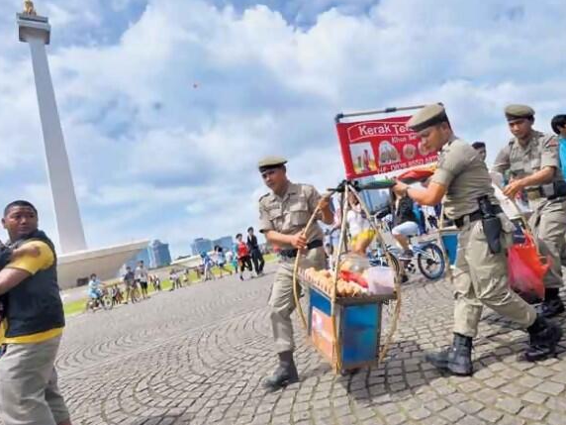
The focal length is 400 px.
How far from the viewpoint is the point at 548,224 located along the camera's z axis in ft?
12.9

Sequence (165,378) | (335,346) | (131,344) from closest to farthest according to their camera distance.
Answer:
(335,346) < (165,378) < (131,344)

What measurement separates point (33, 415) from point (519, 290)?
3.85 m

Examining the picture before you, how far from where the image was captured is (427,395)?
111 inches

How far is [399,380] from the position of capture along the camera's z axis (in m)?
3.14

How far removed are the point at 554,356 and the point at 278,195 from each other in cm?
249

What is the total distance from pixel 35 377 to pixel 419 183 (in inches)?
144

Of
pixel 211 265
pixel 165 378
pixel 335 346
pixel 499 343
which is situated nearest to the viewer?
pixel 335 346

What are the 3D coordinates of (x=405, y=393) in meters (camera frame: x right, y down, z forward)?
(0.89, 1.31, 2.91)

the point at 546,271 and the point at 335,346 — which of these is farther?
the point at 546,271

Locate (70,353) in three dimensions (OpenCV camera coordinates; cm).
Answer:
(-405, 268, 749)

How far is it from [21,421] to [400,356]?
295 centimetres

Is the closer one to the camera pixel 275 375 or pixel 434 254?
pixel 275 375

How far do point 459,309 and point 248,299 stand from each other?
7.04m

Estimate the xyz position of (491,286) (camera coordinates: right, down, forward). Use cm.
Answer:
(148, 53, 288)

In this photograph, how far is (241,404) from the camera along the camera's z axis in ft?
10.8

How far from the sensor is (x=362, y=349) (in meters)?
3.05

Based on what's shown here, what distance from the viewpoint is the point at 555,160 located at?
379 cm

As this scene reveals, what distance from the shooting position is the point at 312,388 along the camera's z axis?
3.30 m

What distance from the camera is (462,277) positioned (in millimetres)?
3163

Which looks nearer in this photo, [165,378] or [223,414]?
[223,414]

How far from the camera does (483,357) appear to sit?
3250mm

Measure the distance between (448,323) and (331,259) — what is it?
5.68ft
